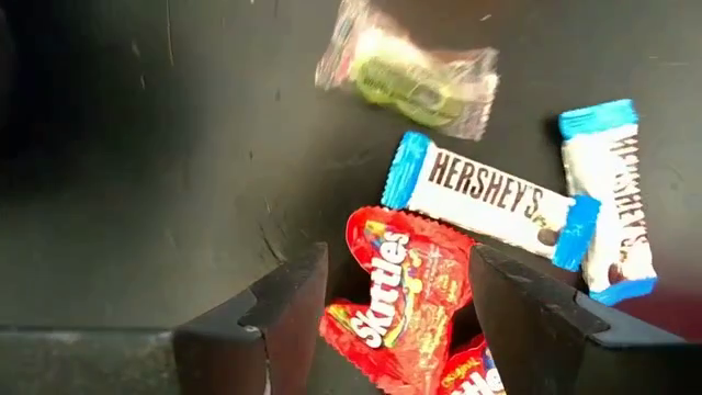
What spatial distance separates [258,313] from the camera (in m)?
0.06

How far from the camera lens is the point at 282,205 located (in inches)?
6.30

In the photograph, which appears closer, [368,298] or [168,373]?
[168,373]

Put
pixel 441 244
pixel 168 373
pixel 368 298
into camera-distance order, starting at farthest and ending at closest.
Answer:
1. pixel 368 298
2. pixel 441 244
3. pixel 168 373

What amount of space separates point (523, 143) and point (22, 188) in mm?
224

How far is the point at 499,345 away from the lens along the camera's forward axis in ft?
0.28

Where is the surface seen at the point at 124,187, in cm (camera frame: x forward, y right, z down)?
(15.5, -10.1, -0.6)

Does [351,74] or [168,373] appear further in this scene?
[351,74]

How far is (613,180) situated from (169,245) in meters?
0.21

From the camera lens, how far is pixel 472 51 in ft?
0.52

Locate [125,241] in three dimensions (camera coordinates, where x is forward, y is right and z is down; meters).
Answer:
(0.158, -0.102, 0.018)

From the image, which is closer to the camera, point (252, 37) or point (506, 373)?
point (506, 373)

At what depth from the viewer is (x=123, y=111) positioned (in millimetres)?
152

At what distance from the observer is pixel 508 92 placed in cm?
16.0

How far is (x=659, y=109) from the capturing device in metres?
0.17

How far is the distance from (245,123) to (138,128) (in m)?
0.05

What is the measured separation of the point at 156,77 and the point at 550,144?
178 millimetres

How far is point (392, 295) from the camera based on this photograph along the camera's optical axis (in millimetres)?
146

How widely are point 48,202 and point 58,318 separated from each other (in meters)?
0.05

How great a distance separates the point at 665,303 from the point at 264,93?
0.22 meters

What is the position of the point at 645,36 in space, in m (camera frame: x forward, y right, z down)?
(0.161, 0.133, -0.075)

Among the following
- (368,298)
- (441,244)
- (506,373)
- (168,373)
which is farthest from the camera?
(368,298)

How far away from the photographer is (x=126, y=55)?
0.15 metres
